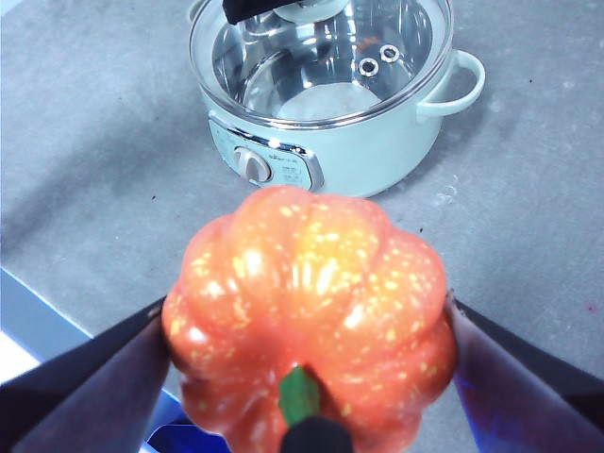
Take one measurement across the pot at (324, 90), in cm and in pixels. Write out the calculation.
Real size ≈ 23.2 cm
Opposite edges: (204, 98), (476, 98)
Size in pixels = 476 - 204 = 272 px
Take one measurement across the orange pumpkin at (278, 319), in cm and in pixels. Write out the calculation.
Real size ≈ 6.8 cm
Opposite edges: (162, 319), (447, 319)
Size in pixels = 447 - 162 = 285 px
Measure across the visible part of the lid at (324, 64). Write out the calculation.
Real size ≈ 22.1 cm
Opposite edges: (192, 64), (441, 64)
Size in pixels = 441 - 192 = 249 px
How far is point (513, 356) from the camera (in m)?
0.08
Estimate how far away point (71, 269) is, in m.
0.46
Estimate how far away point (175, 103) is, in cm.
55.8
